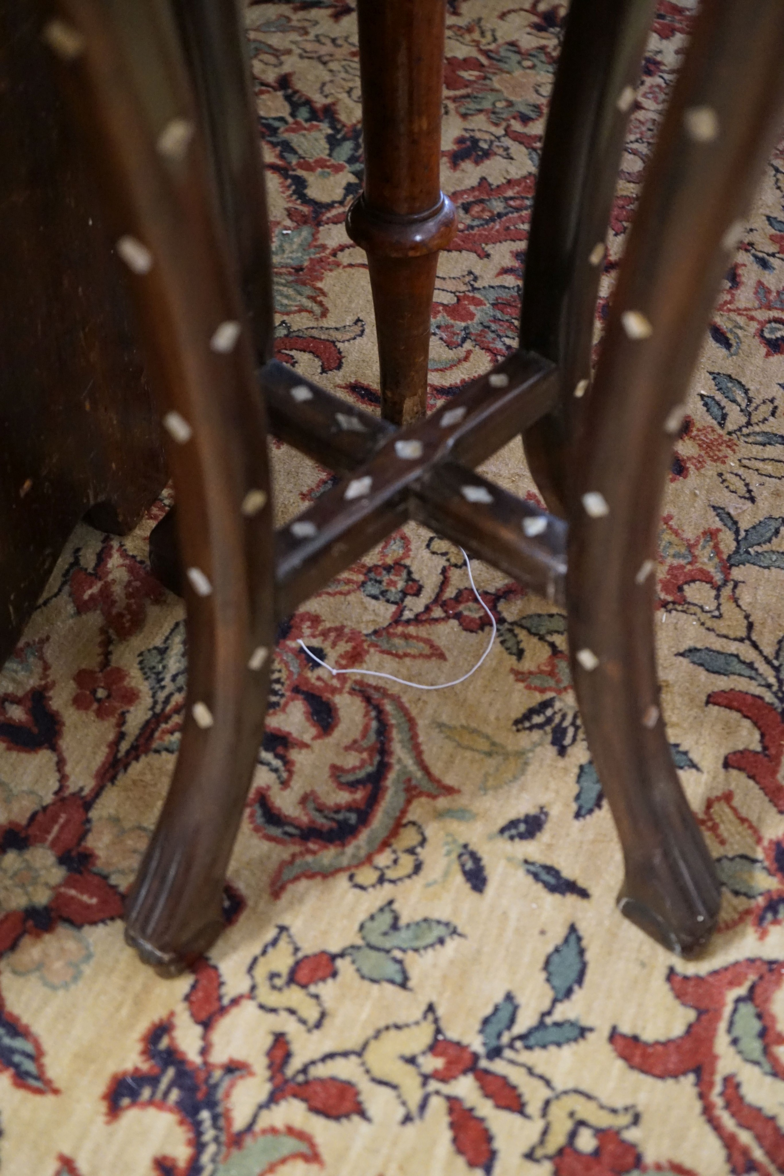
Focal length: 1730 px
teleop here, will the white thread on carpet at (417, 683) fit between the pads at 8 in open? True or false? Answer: true
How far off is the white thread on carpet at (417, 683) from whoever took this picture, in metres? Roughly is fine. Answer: Maybe 1.03 m.
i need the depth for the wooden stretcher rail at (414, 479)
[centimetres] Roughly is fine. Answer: Close to 89 cm.
